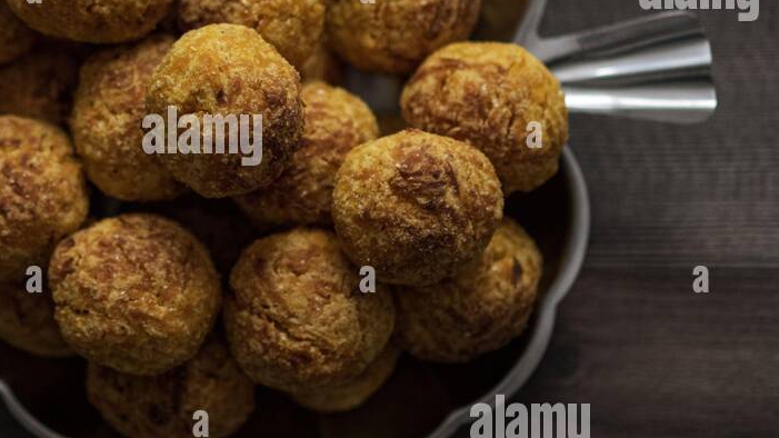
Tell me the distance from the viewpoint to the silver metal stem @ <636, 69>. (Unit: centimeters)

43.1

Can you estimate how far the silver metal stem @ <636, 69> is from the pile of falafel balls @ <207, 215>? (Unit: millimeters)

121

